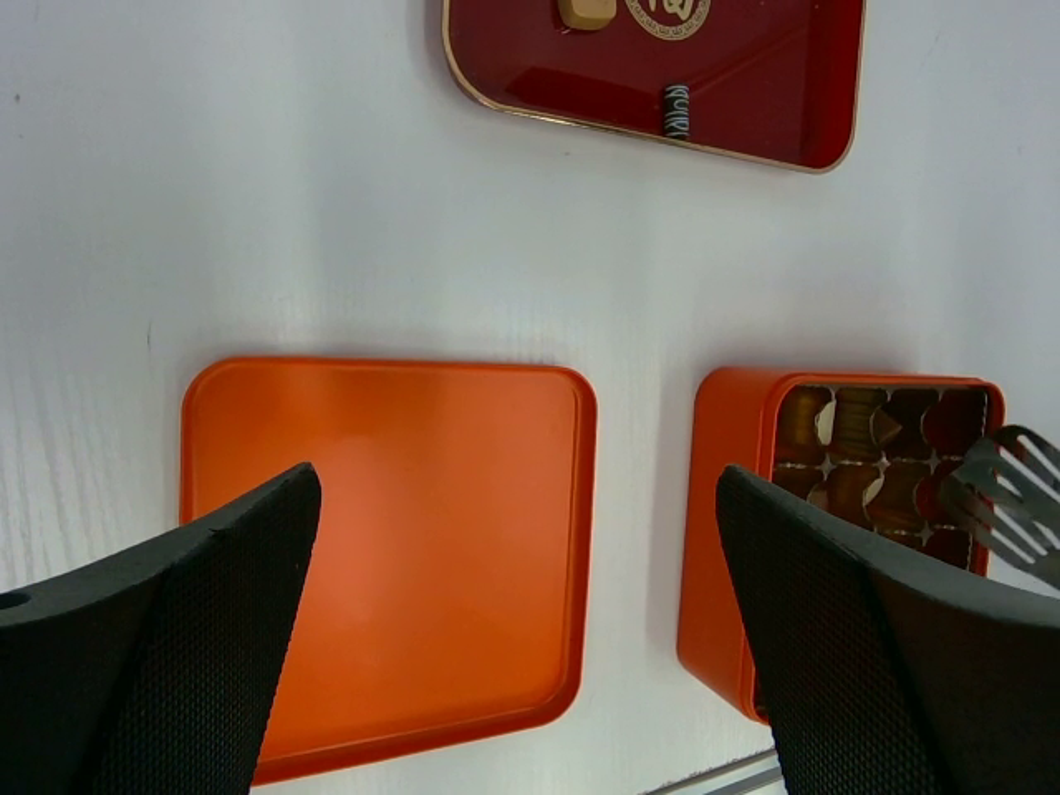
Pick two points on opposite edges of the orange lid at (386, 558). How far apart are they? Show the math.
Physical span ≈ 18.6 cm
Opposite edges: (382, 757), (390, 362)
Span in the image = √((390 - 382)² + (757 - 362)²) = 395 px
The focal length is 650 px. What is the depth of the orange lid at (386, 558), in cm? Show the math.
Distance = focal length · physical span / span in the image = 650 · 18.6 / 395 = 30.6 cm
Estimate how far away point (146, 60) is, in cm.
24.3
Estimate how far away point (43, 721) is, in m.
0.064
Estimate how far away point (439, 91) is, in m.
0.288
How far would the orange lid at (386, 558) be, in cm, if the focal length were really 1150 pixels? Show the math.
Distance = focal length · physical span / span in the image = 1150 · 18.6 / 395 = 54.2 cm
